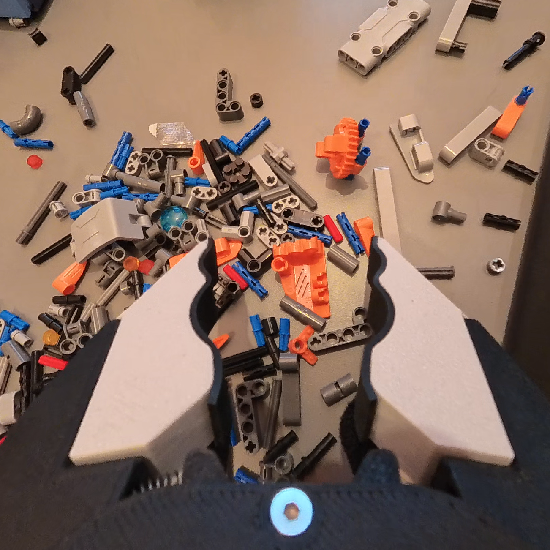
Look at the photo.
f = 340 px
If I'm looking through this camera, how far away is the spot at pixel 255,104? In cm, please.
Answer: about 20.4 centimetres
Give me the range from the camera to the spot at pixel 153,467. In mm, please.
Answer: about 64 millimetres
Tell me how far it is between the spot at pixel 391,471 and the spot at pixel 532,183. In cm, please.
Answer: about 17.8 centimetres
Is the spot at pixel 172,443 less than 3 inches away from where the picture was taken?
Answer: yes
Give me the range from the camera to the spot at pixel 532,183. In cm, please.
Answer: about 16.7 centimetres
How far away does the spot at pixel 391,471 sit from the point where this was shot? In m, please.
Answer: about 0.056 metres
